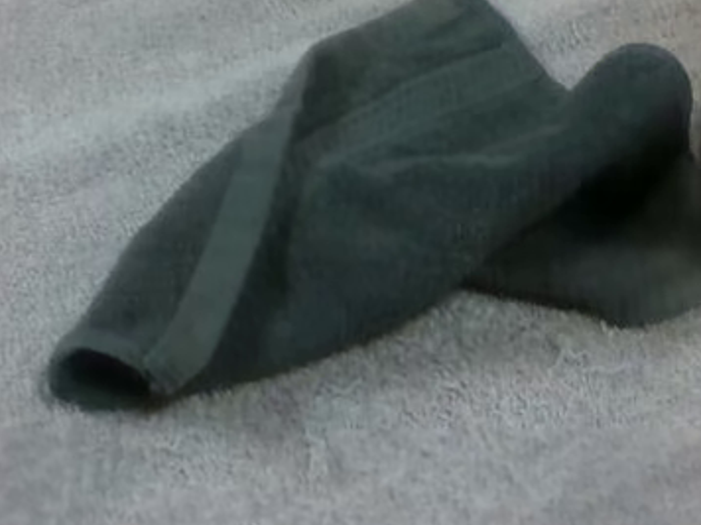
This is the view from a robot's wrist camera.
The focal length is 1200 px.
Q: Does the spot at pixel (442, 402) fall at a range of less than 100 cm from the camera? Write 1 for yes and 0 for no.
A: 1
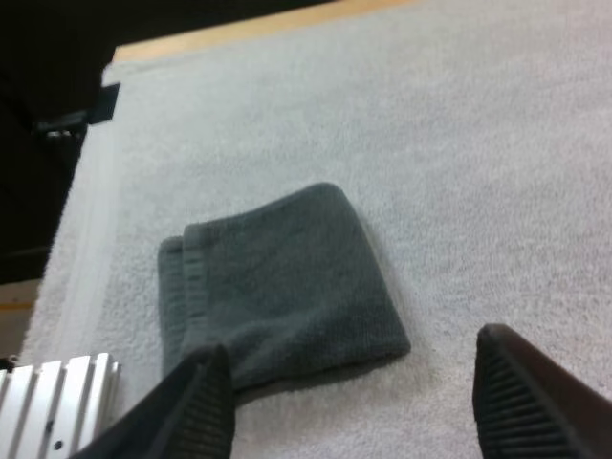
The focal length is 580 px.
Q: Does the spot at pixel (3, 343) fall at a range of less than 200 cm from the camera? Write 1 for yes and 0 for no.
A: 1
